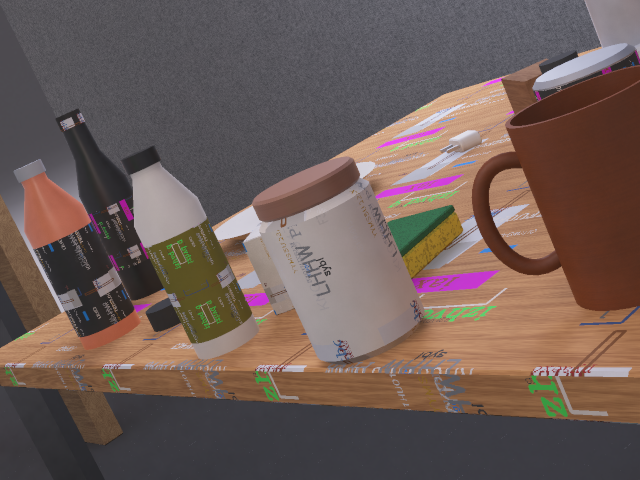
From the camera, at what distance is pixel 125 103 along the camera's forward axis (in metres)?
5.205

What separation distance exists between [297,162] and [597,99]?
393.1cm

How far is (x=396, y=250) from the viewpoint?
0.669m

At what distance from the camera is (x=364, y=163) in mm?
1293

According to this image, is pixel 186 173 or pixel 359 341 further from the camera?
pixel 186 173

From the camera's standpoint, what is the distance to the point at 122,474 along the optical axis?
9.365 feet

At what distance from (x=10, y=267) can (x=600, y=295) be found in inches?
106.93

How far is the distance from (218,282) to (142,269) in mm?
399

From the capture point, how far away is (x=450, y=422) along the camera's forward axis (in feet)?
7.416

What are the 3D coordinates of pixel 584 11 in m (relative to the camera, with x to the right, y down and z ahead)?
(0.852, -0.736, 3.264)

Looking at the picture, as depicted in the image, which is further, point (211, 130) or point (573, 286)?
point (211, 130)

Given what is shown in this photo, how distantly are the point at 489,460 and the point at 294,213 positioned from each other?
149.5cm

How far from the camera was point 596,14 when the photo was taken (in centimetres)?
118.5

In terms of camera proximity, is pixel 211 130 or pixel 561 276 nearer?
pixel 561 276

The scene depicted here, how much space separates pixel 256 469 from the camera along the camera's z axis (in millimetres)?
2479

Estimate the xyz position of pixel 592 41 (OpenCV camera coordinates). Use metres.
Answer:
(0.885, -0.645, 3.292)

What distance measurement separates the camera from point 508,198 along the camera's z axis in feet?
2.958

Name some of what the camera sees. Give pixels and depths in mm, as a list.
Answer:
- jar [339,262]: 640 mm
